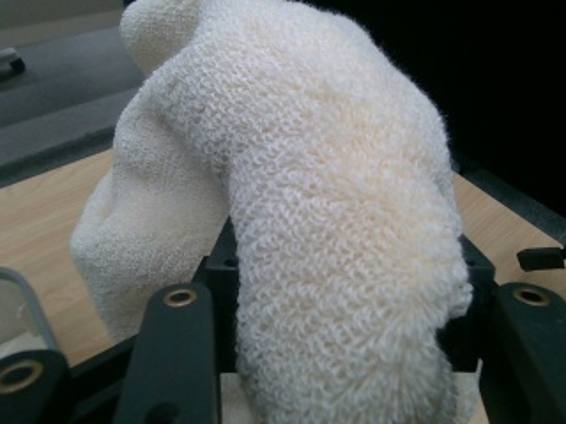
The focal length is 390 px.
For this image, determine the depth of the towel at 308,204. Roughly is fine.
77mm.
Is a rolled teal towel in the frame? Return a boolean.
False
